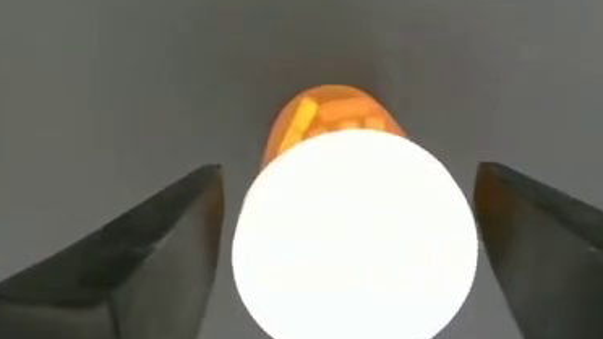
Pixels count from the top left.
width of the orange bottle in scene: 4.6 cm
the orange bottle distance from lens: 9.5 cm
